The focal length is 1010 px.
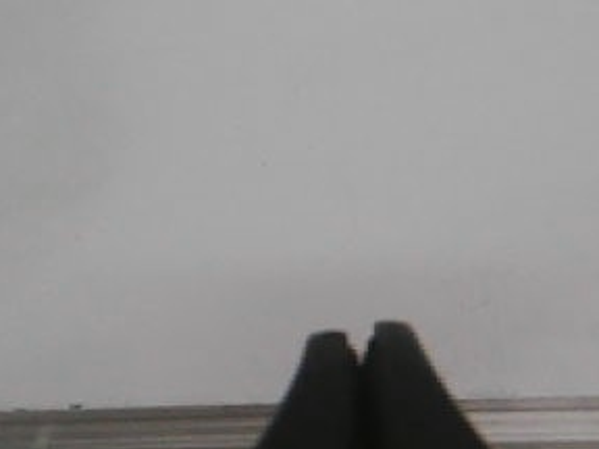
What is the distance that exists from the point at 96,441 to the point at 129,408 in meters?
0.01

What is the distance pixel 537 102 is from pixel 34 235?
0.13m

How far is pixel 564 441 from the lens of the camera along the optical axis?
0.747ft

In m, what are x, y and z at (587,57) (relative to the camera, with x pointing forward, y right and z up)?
(0.242, 0.070, 0.041)

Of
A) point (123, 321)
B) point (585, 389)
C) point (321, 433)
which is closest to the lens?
point (321, 433)

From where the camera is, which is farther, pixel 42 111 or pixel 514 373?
pixel 42 111

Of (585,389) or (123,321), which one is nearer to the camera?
(585,389)

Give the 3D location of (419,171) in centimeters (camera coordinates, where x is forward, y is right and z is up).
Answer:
(24.6, 2.9, 1.3)

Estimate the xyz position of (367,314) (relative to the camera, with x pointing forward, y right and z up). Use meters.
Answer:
(0.243, 0.016, -0.021)

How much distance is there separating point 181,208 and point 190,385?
4.2cm

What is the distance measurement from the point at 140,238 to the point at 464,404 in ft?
0.29

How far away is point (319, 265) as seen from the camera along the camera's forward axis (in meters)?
0.25

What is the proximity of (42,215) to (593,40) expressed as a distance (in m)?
0.14

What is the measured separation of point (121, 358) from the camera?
0.25 meters

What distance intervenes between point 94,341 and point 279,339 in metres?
0.04

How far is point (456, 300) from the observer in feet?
0.79

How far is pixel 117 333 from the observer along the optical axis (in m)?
0.25

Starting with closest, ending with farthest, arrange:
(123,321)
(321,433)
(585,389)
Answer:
(321,433) < (585,389) < (123,321)

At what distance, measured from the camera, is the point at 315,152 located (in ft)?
0.82

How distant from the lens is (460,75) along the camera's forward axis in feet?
0.81

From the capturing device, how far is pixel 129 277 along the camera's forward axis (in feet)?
0.83

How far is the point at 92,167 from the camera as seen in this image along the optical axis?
26.0 cm
